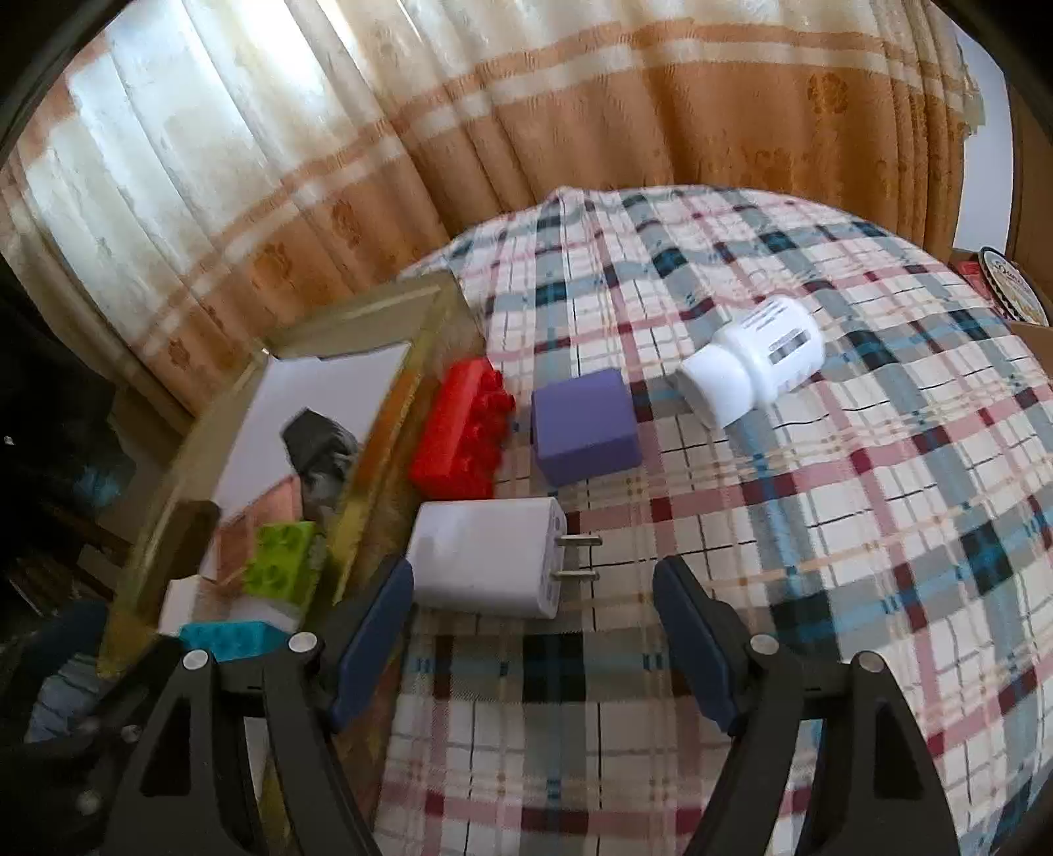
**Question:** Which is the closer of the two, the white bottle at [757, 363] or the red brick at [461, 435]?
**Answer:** The white bottle.

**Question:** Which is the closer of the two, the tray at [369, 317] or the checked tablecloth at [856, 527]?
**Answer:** The checked tablecloth.

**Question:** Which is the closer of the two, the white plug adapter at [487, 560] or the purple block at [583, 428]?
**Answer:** The white plug adapter.

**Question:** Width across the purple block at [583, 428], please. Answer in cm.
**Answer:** 4.0 cm.

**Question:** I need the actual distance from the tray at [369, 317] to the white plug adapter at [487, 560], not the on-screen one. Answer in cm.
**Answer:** 20.0 cm.

